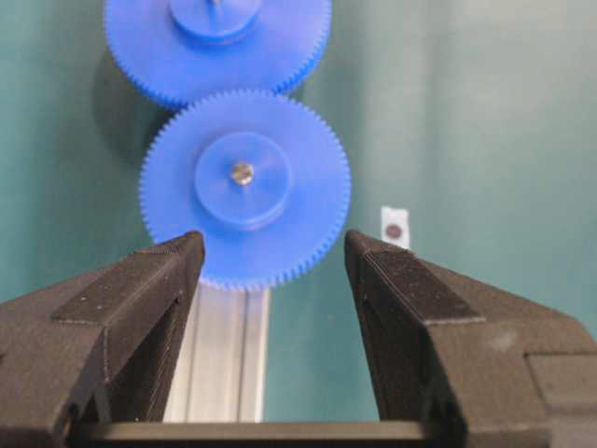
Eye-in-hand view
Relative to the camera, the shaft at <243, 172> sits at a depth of 326 mm.
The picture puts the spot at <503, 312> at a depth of 97 mm.
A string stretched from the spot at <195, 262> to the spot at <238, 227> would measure 164 mm.
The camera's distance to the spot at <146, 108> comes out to 431 mm.
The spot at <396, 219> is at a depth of 393 mm.
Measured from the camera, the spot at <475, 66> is 439 mm away.
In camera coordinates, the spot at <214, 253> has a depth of 326 mm.
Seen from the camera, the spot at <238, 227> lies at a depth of 325 mm.
